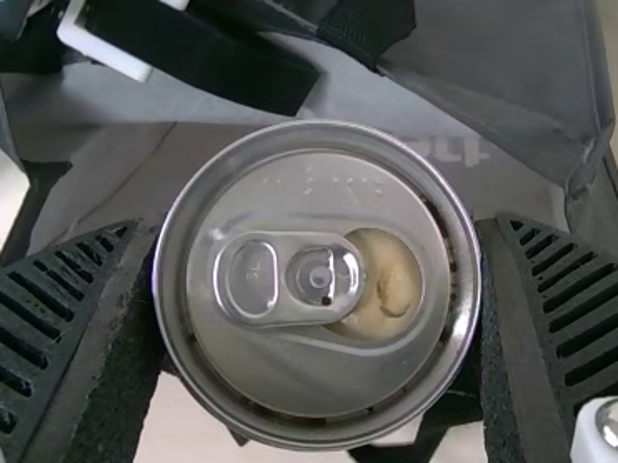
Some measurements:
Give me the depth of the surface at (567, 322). 0.088 metres.
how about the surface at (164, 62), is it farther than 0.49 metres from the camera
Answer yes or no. No.
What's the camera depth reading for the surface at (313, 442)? 0.104 metres.
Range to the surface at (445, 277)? 0.106 metres.
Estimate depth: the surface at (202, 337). 0.110 metres.
